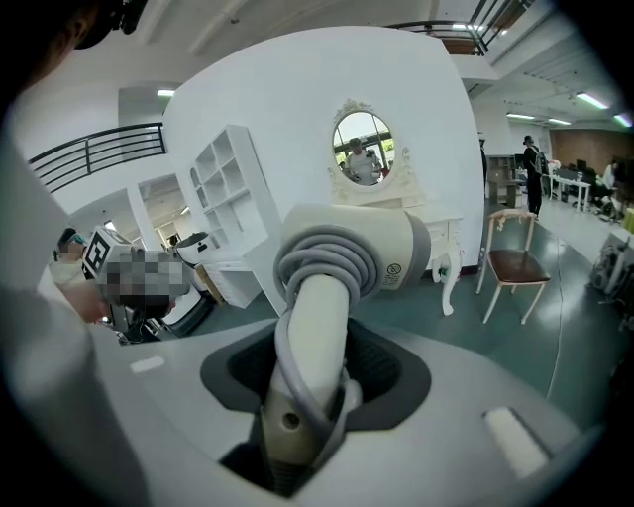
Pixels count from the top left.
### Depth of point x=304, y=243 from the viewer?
Close to 10.2 centimetres.

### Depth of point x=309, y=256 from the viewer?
Close to 9.6 centimetres.

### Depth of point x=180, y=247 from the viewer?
Close to 177.0 centimetres.

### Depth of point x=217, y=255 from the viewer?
Close to 144.3 centimetres.

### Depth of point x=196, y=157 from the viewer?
Close to 127.7 centimetres.

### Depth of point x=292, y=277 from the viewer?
Close to 9.8 centimetres.

